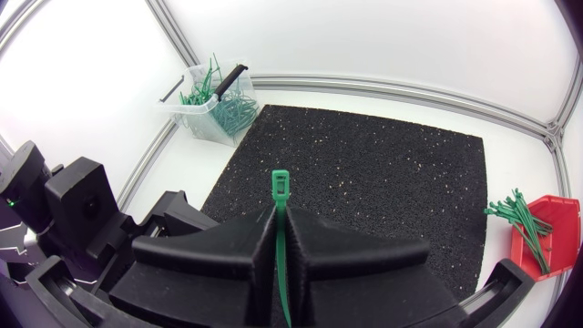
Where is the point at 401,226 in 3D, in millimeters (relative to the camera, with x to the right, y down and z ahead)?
(203, 125, 298)

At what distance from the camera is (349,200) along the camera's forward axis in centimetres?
35.9

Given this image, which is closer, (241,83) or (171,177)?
(241,83)

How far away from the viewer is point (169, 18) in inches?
21.79

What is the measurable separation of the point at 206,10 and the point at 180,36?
0.588 ft

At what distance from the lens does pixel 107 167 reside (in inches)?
20.29

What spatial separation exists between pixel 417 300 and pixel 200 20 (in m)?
0.778

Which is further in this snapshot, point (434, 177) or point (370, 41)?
point (370, 41)

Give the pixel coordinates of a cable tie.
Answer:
[280, 186]

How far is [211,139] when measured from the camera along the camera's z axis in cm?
58.2

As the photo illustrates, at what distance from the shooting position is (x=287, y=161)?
45.3 centimetres

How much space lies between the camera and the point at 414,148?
370 millimetres

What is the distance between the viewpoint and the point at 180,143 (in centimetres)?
65.0

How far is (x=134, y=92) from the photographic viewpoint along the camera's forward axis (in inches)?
22.04

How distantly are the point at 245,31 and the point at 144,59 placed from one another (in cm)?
37.8

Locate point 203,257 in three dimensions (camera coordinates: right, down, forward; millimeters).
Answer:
(-16, 20, 35)

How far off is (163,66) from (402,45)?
2.553 ft

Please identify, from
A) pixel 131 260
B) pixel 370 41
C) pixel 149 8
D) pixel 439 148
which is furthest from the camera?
pixel 149 8
